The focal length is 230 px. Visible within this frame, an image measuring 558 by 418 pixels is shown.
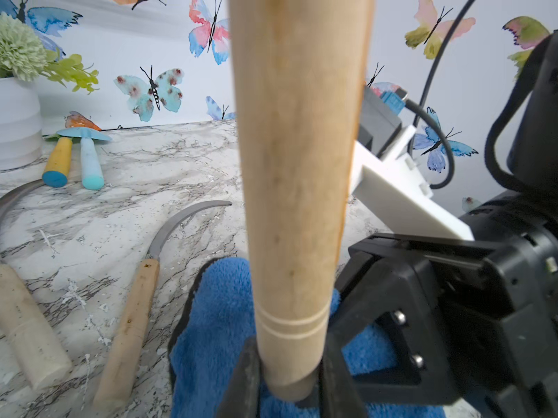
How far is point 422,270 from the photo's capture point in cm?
9.9

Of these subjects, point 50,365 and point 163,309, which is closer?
point 50,365

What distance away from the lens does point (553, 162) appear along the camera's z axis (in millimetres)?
99

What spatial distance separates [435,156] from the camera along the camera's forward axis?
1.794ft

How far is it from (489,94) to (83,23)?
0.751m

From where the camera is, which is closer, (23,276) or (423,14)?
(23,276)

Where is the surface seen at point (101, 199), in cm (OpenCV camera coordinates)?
(-25.2, -1.2, 33.6)

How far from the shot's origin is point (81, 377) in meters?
0.192

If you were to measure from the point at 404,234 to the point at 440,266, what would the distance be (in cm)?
3.1

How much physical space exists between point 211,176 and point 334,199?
0.431 metres

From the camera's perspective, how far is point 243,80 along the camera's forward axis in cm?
3.7

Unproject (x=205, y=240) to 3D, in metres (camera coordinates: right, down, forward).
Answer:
(-0.103, 0.042, 0.331)

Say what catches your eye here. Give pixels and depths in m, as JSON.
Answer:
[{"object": "held sickle", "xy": [290, 181], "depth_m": 0.040}]

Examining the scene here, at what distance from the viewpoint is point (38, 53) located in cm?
28.7

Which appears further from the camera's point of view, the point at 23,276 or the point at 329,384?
the point at 23,276

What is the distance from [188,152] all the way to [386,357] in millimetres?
483

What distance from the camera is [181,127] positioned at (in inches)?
22.29

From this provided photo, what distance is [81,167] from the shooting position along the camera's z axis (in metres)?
0.371
